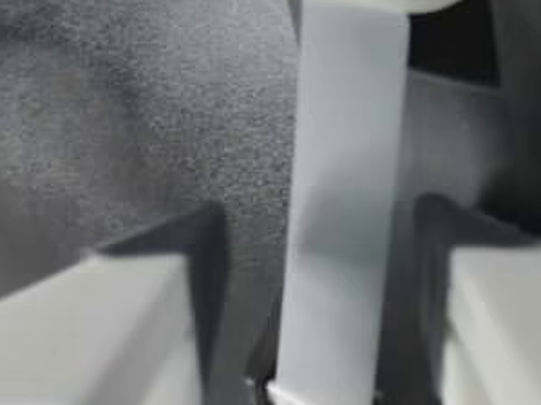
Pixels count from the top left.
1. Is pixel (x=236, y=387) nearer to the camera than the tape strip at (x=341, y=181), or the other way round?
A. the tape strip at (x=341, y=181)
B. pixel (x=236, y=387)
A
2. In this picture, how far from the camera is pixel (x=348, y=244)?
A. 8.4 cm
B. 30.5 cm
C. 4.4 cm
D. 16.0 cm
D
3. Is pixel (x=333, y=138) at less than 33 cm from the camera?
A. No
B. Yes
B
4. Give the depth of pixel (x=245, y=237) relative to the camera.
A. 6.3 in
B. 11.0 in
B
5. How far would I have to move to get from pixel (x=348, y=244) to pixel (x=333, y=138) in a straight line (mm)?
15 mm.
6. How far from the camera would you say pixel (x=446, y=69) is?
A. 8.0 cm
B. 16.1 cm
B
